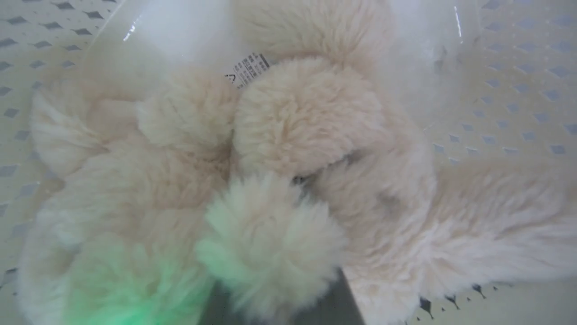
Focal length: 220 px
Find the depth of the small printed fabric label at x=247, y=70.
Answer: 157 millimetres
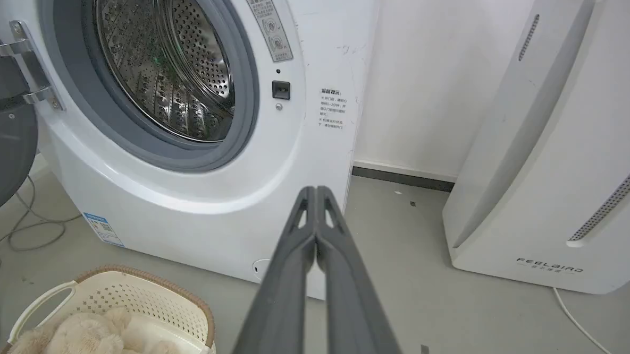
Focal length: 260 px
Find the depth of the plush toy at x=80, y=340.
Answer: 381 millimetres
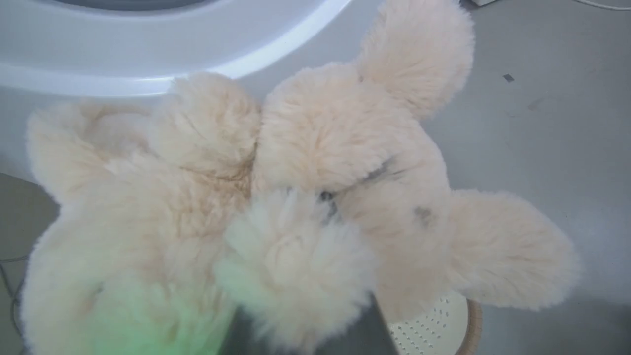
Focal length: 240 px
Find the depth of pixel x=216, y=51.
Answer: 269 millimetres
